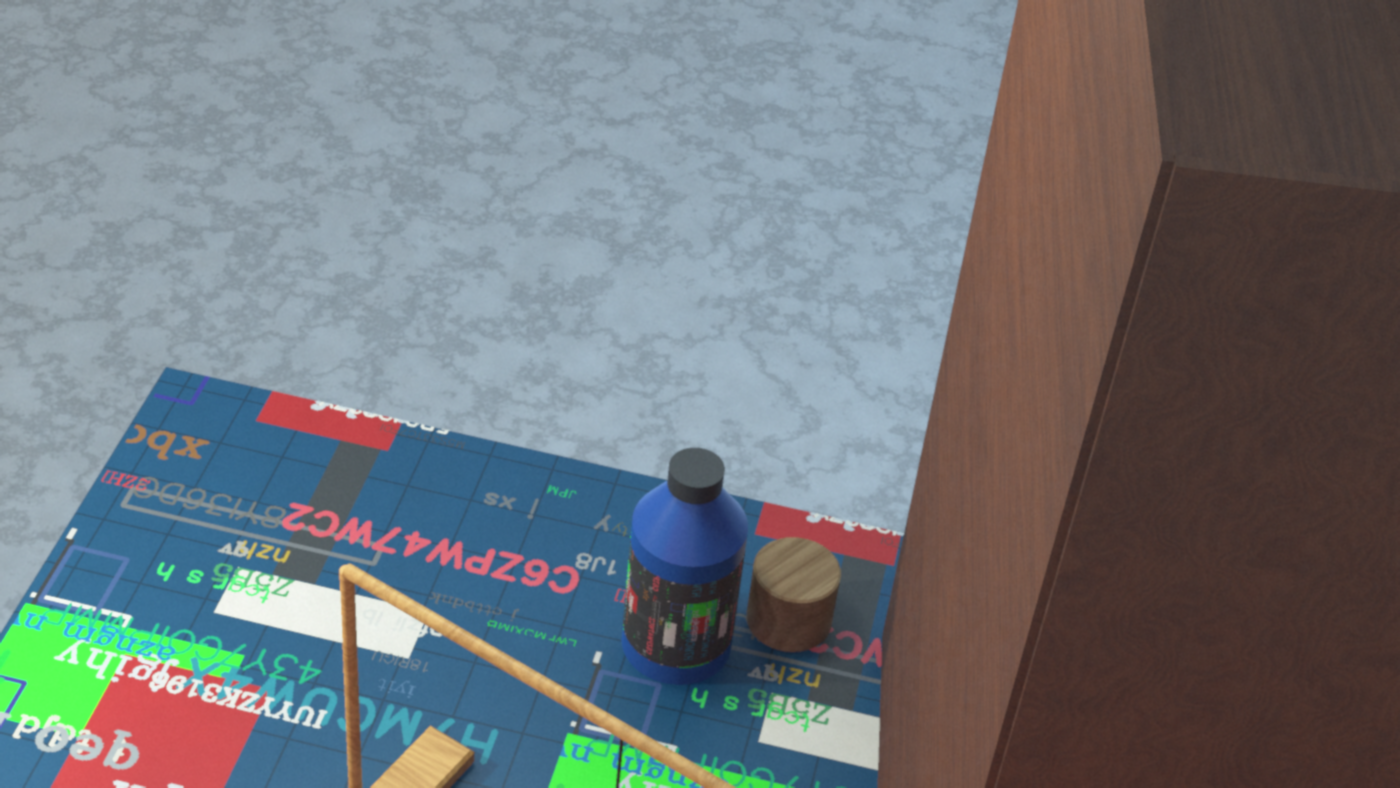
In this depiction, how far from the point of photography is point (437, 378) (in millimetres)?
2685

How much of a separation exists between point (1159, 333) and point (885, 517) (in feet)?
6.358

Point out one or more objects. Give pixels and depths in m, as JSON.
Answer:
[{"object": "cylinder", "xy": [793, 594], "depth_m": 1.245}]

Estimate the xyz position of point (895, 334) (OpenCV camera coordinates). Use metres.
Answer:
(0.249, -0.076, 2.814)

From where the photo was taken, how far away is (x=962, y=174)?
3.072 meters

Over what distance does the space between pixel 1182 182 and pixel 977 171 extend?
2.496 metres

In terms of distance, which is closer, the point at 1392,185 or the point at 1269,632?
the point at 1392,185

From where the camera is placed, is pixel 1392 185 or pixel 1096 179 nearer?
pixel 1392 185

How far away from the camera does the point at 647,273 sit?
2861 millimetres

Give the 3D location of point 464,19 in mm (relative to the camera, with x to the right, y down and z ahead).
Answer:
(-346, -551, 3246)

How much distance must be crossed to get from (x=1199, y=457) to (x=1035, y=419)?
0.369ft

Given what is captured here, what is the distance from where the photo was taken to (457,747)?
3.901 ft

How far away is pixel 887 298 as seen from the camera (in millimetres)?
2864

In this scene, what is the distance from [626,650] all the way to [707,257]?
1.671 metres

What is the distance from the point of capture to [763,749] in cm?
122.0

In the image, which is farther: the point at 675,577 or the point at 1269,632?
the point at 675,577

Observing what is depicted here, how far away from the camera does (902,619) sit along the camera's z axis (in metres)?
1.180

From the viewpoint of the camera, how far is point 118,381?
2635 millimetres
